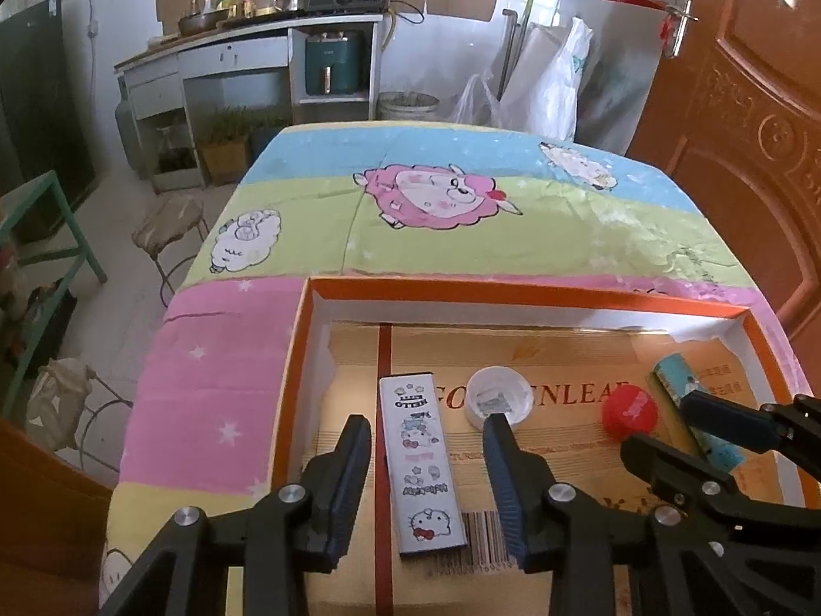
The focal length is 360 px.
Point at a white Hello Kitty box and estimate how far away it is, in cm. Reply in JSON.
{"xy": [423, 462], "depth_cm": 13.3}
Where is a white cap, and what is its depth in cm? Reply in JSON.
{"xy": [499, 398], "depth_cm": 15.6}
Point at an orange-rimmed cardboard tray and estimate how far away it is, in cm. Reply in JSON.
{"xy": [515, 291], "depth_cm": 17.5}
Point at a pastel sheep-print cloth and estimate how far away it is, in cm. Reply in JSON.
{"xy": [445, 202], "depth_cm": 27.3}
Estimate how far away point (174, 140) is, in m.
1.222
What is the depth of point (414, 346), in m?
0.181
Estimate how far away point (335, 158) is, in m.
0.310
